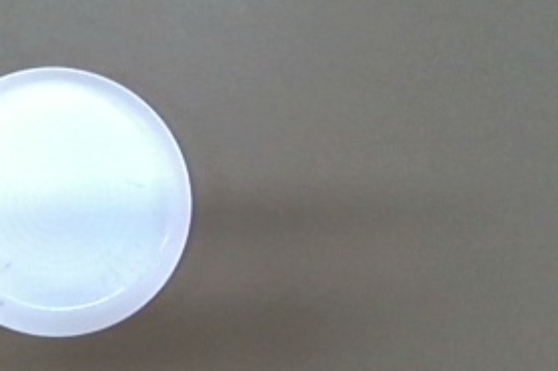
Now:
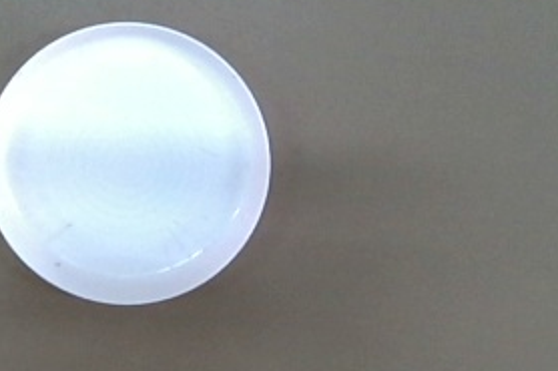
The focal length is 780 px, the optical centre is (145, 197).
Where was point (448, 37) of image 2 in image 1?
[349, 53]
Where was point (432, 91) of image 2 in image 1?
[341, 106]
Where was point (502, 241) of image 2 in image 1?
[428, 244]
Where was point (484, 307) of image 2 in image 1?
[419, 310]
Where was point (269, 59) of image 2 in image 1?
[182, 90]
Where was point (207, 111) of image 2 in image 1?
[127, 144]
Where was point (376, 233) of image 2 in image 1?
[304, 247]
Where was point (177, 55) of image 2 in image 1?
[93, 94]
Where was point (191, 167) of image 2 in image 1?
[118, 199]
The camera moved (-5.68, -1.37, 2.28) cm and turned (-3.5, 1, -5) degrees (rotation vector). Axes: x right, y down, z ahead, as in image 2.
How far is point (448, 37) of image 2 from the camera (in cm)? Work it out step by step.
Same point in image 1: (349, 53)
Lens distortion: small
With the camera's turn undone = (349, 53) rotated by (3.5, -1, 5) degrees = (351, 22)
Shift in x = 351 − 448 = -97 px
Pixels from centre = 351 − 145 = 206 px
Depth = (focal length × move right − pixels from centre × move ahead) ÷ shift = (780 × (-5.68) − 206 × 2.28) ÷ (-97) = (-4430.4 − 469.68) ÷ (-97) = -4900.08 ÷ (-97) = 50.5 cm
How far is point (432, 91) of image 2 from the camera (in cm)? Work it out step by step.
Same point in image 1: (341, 106)
Lens distortion: small
With the camera's turn undone = (341, 106) rotated by (3.5, -1, 5) degrees = (337, 75)
Shift in x = 337 − 432 = -95 px
Pixels from centre = 337 − 145 = 192 px
Depth = (focal length × move right − pixels from centre × move ahead) ÷ shift = (780 × (-5.68) − 192 × 2.28) ÷ (-95) = (-4430.4 − 437.76) ÷ (-95) = -4868.16 ÷ (-95) = 51.2 cm
